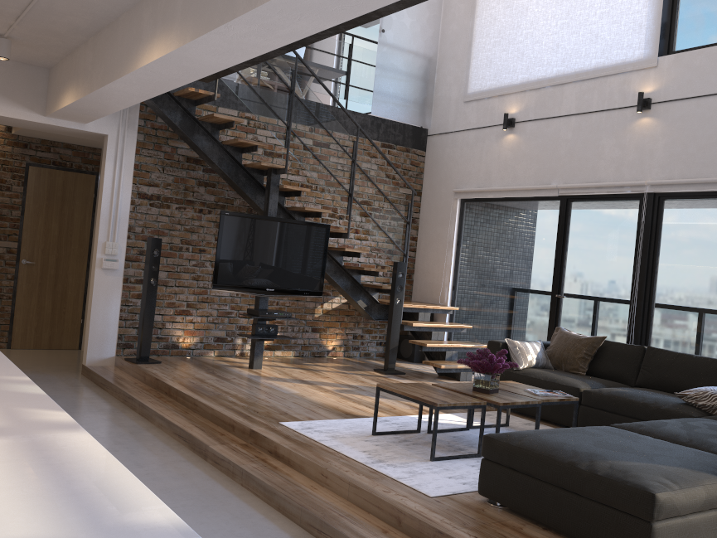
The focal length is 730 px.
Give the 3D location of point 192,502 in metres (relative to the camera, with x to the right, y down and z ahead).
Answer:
(-0.88, 1.24, 3.92)

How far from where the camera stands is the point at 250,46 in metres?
3.84

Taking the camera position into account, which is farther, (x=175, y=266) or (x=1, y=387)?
(x=175, y=266)

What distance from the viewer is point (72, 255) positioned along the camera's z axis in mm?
8746

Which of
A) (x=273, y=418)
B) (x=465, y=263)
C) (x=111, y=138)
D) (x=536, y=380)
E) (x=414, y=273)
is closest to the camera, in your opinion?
(x=273, y=418)

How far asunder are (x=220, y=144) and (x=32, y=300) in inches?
123

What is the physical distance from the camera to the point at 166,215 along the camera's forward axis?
7.56m

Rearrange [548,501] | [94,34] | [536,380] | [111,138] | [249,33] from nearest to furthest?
[548,501] → [249,33] → [94,34] → [536,380] → [111,138]

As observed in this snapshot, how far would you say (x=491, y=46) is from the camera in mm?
8519

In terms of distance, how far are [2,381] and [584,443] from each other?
258 centimetres

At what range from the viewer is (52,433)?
5.37 feet

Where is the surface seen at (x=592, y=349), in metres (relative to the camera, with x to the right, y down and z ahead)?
(2.03, 0.70, 6.35)

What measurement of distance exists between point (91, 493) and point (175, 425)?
4058 mm

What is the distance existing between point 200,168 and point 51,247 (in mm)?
2247

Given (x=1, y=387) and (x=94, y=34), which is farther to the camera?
(x=94, y=34)

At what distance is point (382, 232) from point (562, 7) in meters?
3.03

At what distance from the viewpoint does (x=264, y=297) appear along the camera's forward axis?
734cm

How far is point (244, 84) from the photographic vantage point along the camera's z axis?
6.91 meters

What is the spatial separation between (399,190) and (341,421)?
4.49m

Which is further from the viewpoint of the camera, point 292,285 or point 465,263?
point 465,263

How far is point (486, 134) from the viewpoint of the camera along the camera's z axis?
8.50 m

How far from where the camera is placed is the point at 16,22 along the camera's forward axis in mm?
5384

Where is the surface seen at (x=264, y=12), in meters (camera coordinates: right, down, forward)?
(-0.42, -1.15, 3.29)
